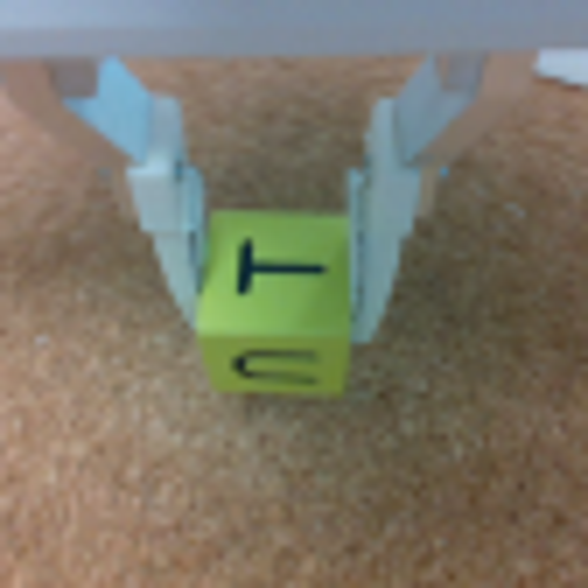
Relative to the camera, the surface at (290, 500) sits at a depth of 0.21 meters.
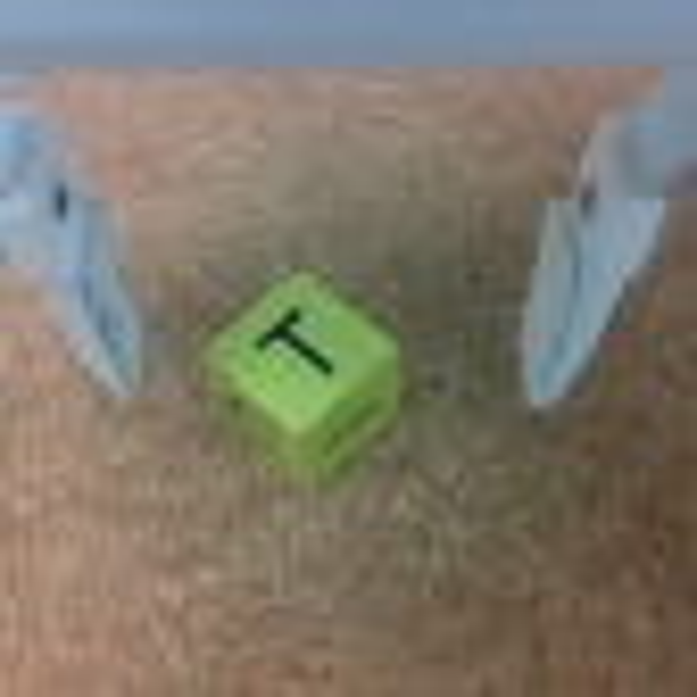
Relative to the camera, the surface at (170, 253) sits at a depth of 0.27 meters.
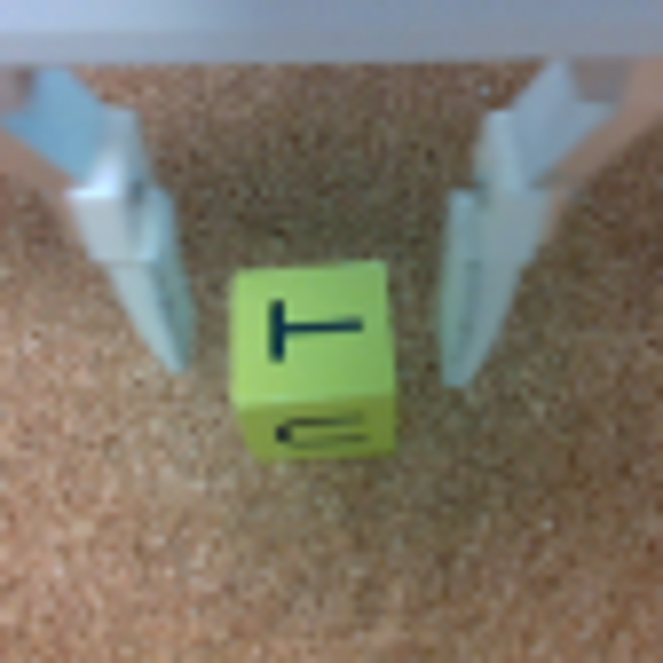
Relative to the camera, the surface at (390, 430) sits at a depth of 0.19 meters.
